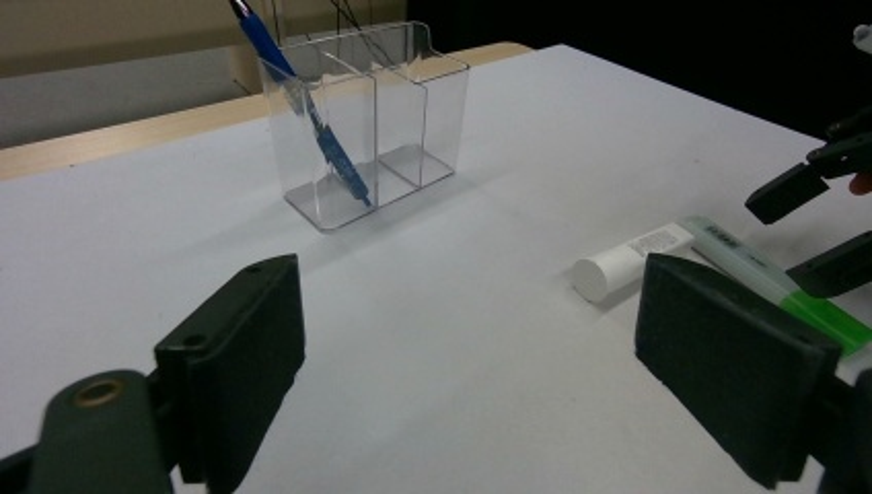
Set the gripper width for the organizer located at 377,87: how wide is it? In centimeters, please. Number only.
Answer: 13.2
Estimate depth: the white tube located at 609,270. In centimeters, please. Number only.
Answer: 25.5
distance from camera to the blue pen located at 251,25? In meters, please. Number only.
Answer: 0.245
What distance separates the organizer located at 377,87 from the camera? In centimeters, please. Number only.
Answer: 25.7
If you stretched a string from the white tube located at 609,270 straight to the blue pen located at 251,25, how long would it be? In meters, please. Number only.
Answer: 0.243
